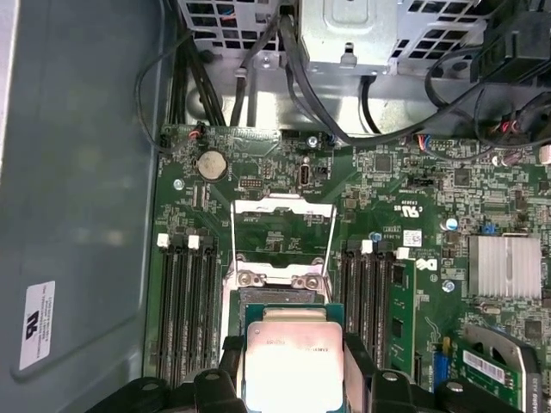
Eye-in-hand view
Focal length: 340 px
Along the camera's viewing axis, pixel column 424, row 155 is 24.8 cm out.
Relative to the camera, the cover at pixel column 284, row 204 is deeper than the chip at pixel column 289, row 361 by 9.8 cm.
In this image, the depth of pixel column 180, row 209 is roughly 24.3 cm.
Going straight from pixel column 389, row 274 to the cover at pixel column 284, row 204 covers 8.7 cm.
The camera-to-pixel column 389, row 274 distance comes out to 23.3 cm.
